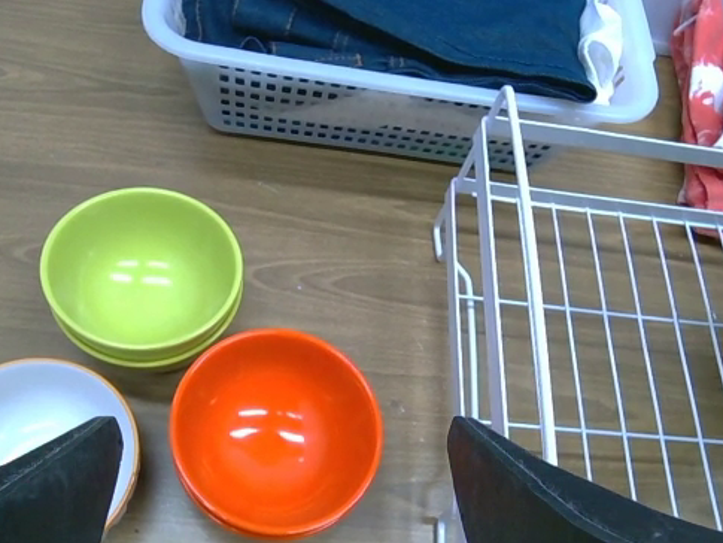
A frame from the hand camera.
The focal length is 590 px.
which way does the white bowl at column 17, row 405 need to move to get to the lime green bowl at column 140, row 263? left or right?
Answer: right
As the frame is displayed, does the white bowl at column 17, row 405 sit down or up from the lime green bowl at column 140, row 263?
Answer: down
